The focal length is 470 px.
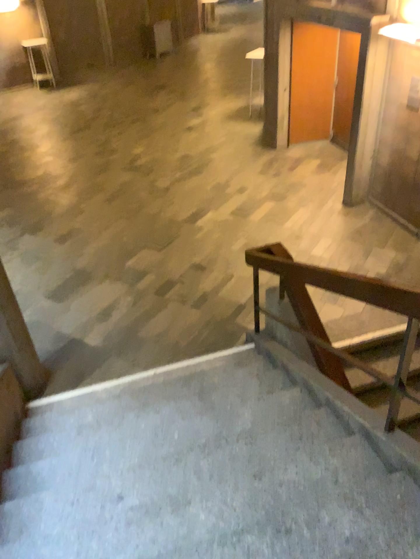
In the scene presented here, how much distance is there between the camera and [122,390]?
12.0ft

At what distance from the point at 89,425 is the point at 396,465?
193 centimetres

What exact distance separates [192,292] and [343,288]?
276 cm

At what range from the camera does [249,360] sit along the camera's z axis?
3814mm

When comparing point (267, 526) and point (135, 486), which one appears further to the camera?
point (135, 486)

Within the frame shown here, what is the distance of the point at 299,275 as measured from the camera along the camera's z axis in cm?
273

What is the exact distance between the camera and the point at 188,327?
4.52 meters

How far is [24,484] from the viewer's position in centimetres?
254

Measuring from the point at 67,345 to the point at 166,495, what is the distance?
8.28ft

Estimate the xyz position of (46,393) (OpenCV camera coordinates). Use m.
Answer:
(-1.34, 0.98, 3.81)

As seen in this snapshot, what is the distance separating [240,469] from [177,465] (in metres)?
0.36

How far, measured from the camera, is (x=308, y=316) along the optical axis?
3232mm

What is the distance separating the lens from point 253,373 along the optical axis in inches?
139

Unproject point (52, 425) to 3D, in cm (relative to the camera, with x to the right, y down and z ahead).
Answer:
(-108, 106, 322)

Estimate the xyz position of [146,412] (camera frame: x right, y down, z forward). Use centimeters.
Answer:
(-43, 96, 319)

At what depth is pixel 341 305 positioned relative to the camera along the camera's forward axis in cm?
476

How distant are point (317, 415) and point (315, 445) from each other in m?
0.34

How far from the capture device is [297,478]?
2182 millimetres

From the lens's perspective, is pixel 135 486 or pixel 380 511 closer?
pixel 380 511

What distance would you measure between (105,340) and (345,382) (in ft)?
7.50
